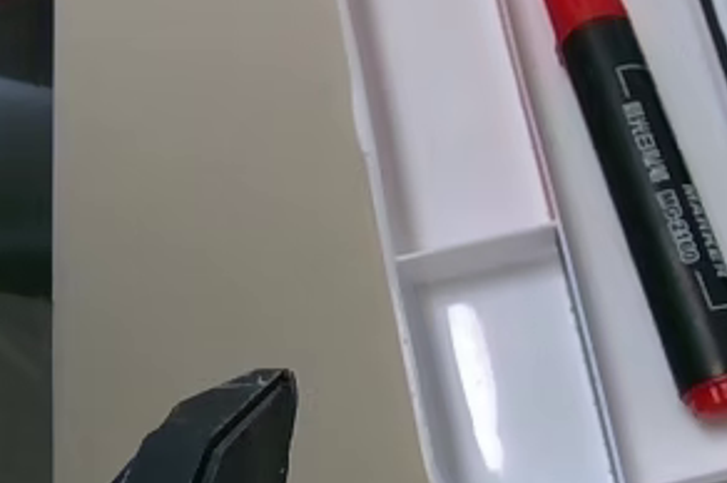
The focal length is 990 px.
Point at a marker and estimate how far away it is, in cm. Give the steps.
Pixel: (648, 178)
Edge pixels: (607, 186), (682, 157)
Size in the image = sqrt((682 - 607)**2 + (186 - 157)**2) = 80 px
Actual size ~ 1.7 cm
Distance = focal length * actual size / size in the image = 990 * 1.7 / 80 = 21.0 cm
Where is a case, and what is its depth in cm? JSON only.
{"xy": [387, 23], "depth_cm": 24.7}
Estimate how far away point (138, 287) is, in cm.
23.2
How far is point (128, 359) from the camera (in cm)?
22.7
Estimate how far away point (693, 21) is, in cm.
23.7
